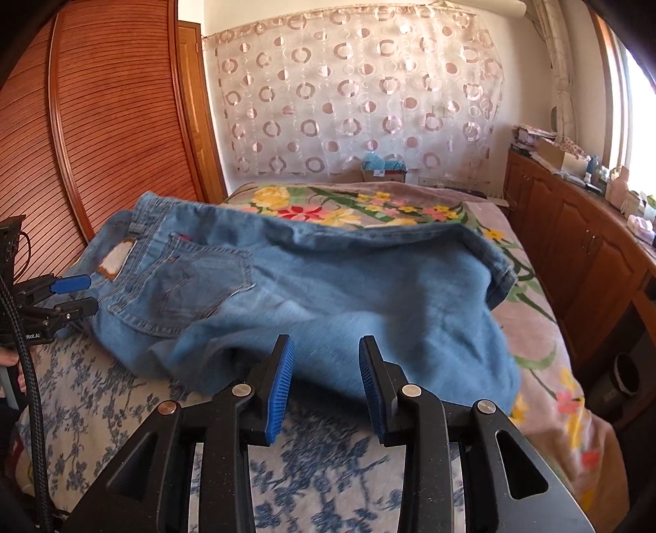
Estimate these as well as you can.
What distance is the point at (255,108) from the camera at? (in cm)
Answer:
159 centimetres
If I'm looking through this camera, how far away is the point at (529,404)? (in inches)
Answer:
13 inches
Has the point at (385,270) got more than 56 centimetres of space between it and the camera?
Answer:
No
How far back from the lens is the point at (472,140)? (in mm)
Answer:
1352 millimetres
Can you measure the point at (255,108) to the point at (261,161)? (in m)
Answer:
0.46 metres
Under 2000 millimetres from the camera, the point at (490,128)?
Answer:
Yes
